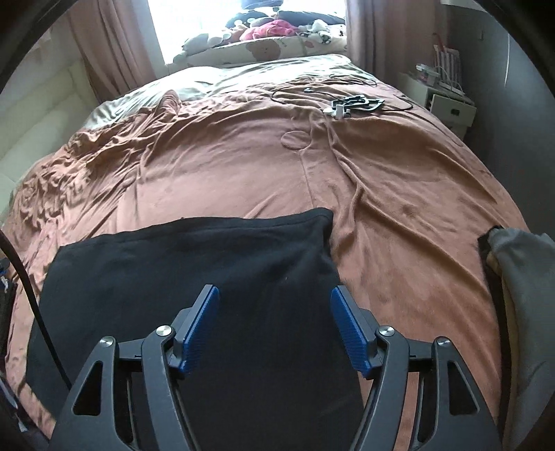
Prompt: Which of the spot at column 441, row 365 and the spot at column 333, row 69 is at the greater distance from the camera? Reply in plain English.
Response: The spot at column 333, row 69, it's more distant.

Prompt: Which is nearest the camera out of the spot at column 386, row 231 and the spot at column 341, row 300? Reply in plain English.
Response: Looks like the spot at column 341, row 300.

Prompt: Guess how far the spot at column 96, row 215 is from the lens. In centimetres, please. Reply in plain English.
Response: Depth: 43.7 cm.

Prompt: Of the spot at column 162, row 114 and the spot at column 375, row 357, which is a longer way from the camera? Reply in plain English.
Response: That's the spot at column 162, row 114.

